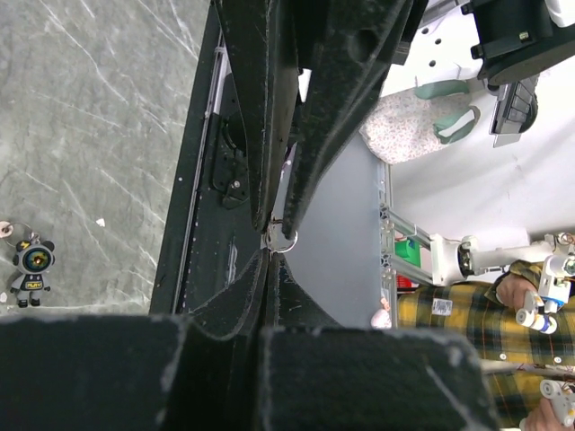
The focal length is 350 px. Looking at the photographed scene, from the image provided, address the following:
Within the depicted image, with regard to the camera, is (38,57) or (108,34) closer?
(38,57)

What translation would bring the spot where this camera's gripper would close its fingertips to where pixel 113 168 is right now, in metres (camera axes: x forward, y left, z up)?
(0.243, 0.188, 0.073)

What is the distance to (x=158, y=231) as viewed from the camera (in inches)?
16.52

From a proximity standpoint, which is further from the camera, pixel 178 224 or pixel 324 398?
pixel 178 224

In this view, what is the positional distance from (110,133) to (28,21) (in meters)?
0.128

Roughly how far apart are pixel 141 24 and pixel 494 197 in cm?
162.0

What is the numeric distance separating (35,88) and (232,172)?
247mm

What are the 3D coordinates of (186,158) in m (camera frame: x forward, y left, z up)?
(0.469, 0.133, 0.079)

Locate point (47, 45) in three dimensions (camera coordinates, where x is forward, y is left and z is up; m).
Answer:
(0.363, 0.250, 0.180)

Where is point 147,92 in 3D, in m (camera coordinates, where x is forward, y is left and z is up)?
(0.443, 0.176, 0.158)

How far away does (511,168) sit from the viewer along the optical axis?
1347 millimetres

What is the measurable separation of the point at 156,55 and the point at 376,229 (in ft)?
1.944

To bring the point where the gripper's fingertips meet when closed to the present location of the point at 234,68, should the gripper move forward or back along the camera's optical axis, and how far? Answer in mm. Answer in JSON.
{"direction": "back", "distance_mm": 39}

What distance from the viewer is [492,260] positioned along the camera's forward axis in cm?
98.5

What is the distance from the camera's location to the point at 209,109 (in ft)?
1.694

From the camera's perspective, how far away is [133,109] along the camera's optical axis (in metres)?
0.424

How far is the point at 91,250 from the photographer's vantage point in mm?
359

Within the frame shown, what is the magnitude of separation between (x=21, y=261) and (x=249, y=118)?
0.287 meters

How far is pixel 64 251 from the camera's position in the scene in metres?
0.340

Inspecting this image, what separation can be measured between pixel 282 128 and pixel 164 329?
0.370ft

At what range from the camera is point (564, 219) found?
5.773 feet

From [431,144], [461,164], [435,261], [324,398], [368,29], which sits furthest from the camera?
[461,164]

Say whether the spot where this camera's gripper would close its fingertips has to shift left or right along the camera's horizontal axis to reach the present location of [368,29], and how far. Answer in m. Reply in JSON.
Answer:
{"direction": "right", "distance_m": 0.028}

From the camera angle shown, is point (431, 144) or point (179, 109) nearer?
point (179, 109)

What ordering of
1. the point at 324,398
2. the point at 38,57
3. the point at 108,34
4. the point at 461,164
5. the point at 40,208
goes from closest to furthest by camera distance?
the point at 324,398, the point at 40,208, the point at 38,57, the point at 108,34, the point at 461,164

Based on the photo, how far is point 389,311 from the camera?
812 millimetres

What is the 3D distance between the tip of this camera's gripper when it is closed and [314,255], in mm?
492
